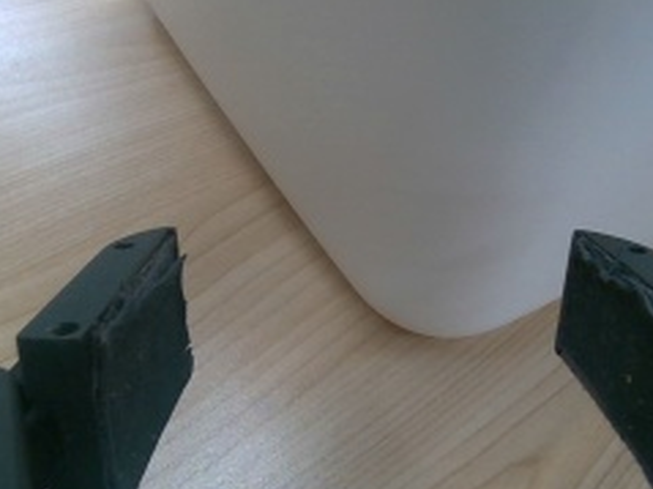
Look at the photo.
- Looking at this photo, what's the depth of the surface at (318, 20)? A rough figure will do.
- ~14 cm
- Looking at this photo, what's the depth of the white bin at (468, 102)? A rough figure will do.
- ~11 cm
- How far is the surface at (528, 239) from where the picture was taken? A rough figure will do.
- ~13 cm
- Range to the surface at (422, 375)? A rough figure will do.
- ~18 cm
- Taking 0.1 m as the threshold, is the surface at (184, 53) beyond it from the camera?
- yes
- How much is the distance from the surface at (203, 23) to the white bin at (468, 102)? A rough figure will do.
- ~13 cm
